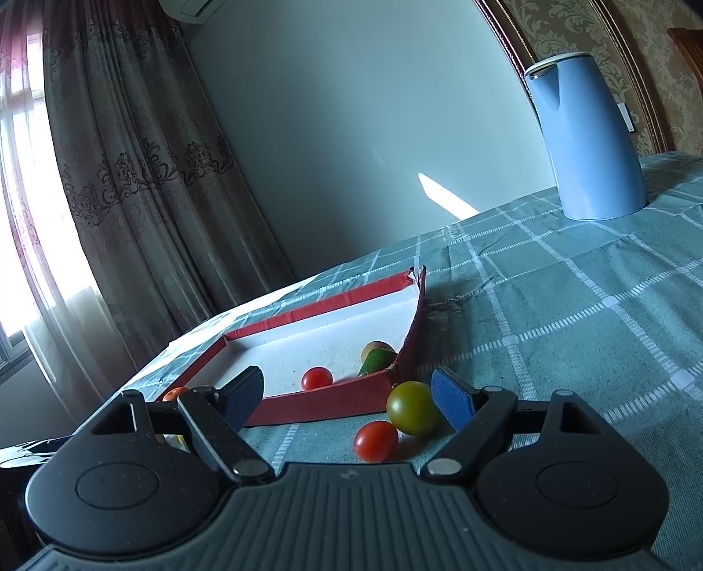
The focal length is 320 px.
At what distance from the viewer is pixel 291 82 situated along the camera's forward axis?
44.89 inches

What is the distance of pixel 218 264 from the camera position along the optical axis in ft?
3.957

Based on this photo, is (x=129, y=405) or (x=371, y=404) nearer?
(x=129, y=405)

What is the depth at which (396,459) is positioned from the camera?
0.174m

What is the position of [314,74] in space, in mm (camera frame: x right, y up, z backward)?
(-131, 856, -1086)

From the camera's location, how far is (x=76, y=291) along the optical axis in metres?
0.830

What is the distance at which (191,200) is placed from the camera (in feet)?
3.804

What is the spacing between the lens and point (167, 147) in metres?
1.067

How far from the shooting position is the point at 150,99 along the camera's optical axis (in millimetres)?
1026

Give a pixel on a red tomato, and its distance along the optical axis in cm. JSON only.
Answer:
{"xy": [376, 441], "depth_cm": 17.5}

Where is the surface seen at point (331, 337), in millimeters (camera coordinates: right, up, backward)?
(-19, -52, -385)

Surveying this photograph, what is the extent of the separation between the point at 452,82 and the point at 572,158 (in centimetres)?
75.4

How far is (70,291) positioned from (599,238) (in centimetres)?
132.5

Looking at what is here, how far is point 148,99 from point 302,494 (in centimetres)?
152.8

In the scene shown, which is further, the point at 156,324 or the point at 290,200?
the point at 290,200

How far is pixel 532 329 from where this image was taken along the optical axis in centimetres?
22.5

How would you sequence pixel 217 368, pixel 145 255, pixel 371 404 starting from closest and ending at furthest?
1. pixel 371 404
2. pixel 217 368
3. pixel 145 255

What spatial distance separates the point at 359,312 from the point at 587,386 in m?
0.289
